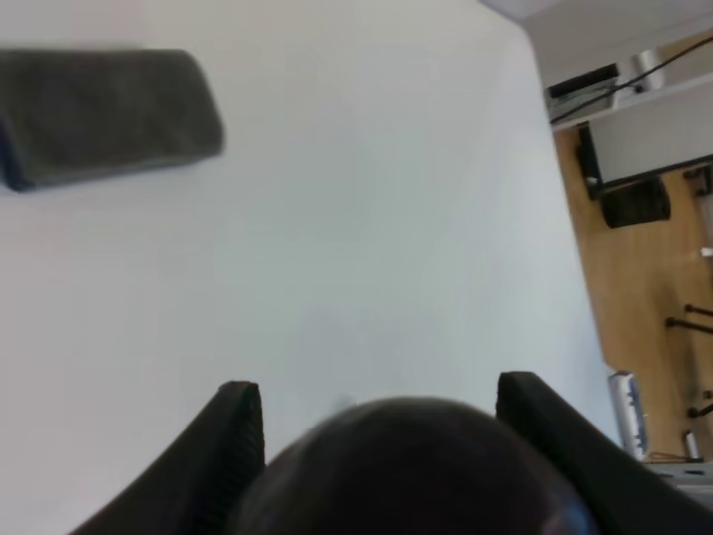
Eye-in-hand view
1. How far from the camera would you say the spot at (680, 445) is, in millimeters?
3454
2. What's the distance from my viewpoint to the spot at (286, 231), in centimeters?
41.0
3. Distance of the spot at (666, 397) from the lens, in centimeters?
343.7
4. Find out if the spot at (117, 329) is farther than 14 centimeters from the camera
Yes.
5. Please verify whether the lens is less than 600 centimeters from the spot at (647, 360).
Yes.
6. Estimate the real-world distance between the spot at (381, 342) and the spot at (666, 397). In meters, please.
3.393
